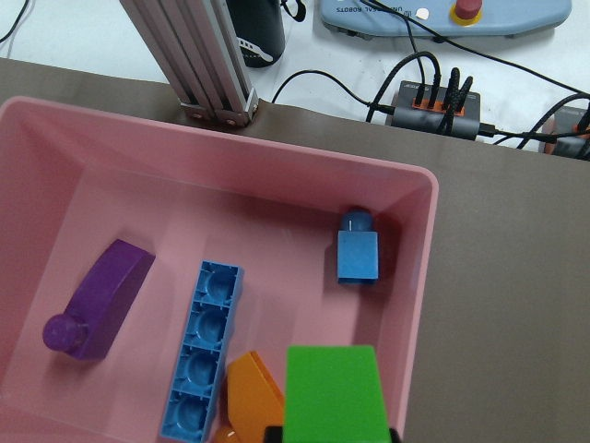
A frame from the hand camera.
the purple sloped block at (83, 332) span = 9.6 centimeters.
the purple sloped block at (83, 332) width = 4.5 centimeters.
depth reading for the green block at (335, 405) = 13.6 centimeters.
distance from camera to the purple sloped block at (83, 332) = 32.2 centimeters.
